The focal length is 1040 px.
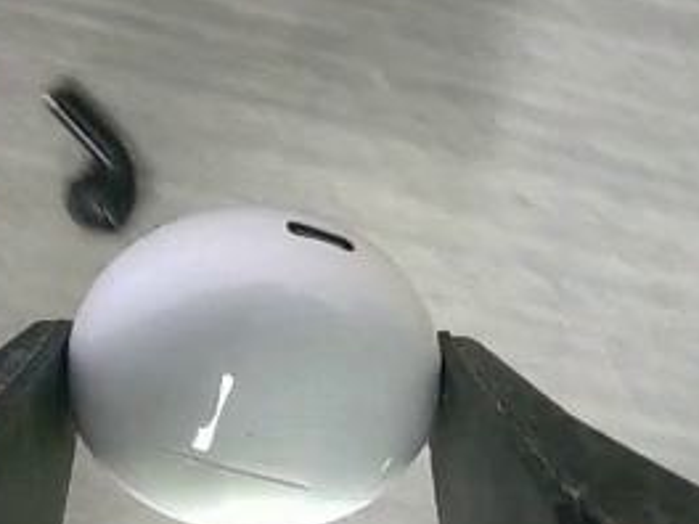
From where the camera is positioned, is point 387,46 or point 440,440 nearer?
point 440,440

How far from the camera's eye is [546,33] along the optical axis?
8.02 inches

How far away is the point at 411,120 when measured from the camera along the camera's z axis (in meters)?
0.211

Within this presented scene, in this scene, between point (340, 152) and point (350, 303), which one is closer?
point (350, 303)

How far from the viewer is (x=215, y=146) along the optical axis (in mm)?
214

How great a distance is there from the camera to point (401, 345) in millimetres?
129

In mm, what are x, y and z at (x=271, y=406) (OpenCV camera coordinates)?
(-10, 18, 128)

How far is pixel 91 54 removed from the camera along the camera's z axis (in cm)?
20.5

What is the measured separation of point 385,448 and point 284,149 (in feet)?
0.313

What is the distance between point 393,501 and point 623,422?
5.7cm

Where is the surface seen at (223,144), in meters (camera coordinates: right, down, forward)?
(-0.026, -0.024, 0.214)

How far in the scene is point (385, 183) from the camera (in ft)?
0.714

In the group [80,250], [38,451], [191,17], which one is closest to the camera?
[38,451]

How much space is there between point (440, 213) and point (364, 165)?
0.019 metres

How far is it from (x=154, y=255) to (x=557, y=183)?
11.4cm

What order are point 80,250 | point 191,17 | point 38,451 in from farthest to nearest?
point 80,250 > point 191,17 > point 38,451

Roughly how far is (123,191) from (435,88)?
0.222ft

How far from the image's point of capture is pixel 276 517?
137 mm

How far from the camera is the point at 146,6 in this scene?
20.1cm

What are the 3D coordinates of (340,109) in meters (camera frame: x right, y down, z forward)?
(-0.002, -0.031, 0.211)

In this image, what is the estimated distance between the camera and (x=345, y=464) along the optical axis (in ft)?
0.434

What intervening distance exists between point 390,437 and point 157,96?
0.342 ft
